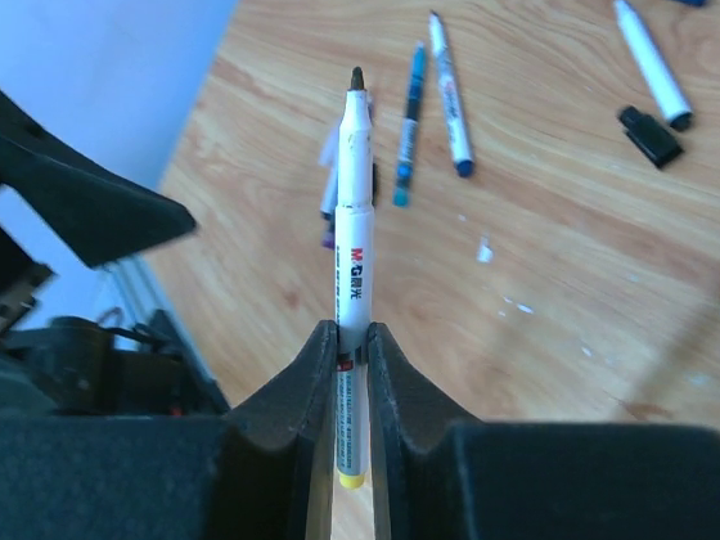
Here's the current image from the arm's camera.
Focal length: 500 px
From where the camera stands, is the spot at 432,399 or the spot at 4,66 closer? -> the spot at 432,399
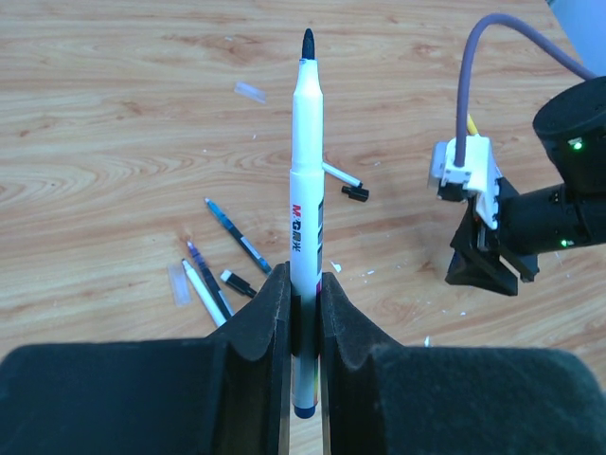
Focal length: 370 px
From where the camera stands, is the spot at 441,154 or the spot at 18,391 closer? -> the spot at 18,391
